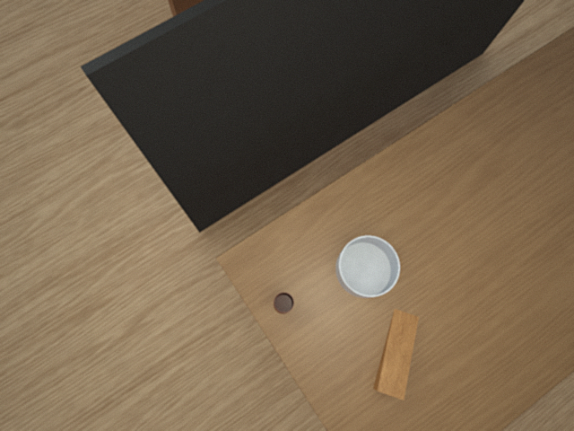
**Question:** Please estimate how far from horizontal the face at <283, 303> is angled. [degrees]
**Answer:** 0

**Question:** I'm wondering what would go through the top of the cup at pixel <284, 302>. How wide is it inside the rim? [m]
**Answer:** 0.047

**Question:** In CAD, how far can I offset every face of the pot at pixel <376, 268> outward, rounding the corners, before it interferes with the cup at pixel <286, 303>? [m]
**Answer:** 0.132

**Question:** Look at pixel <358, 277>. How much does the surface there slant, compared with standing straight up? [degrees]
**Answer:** 90

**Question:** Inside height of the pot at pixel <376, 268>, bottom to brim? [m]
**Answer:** 0.069

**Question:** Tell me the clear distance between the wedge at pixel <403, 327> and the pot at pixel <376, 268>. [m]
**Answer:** 0.053

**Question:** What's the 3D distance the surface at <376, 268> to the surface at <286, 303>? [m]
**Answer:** 0.256

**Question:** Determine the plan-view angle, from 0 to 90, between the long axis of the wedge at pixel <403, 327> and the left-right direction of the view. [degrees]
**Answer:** 72

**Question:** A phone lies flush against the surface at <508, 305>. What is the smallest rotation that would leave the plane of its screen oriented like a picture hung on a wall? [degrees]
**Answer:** 90

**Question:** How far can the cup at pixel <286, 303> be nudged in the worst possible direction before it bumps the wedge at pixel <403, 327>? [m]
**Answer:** 0.255

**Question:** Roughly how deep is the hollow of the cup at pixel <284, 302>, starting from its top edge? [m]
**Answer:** 0.071

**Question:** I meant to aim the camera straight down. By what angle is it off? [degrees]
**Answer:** 14

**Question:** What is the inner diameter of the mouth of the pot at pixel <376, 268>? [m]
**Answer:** 0.147

